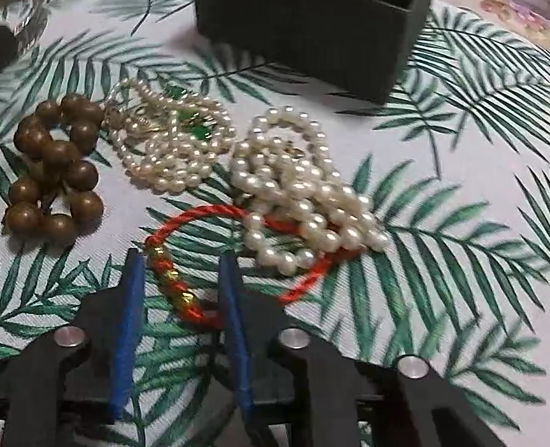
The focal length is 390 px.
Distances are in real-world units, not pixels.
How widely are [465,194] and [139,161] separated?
0.499ft

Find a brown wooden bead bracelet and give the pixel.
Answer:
[56,176]

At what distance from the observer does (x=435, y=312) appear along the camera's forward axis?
139 mm

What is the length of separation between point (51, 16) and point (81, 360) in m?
0.288

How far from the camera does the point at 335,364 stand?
7.7 cm

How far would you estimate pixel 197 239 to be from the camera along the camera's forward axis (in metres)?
0.146

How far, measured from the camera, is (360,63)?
0.185 metres

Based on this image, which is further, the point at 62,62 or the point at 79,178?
the point at 62,62

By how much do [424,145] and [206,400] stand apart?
151mm

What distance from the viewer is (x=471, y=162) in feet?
0.599

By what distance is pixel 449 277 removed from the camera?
0.147 metres

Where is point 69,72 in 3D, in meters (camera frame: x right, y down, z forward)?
(-0.121, -0.089, 0.198)

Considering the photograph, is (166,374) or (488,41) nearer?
(166,374)

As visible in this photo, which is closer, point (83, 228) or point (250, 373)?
point (250, 373)

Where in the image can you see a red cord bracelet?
(179,288)

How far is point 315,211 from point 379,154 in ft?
0.179

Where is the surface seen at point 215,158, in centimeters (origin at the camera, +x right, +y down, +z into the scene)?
(-2.5, -2.7, 16.2)

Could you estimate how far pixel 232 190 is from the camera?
16.1cm

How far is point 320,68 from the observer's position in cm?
20.0
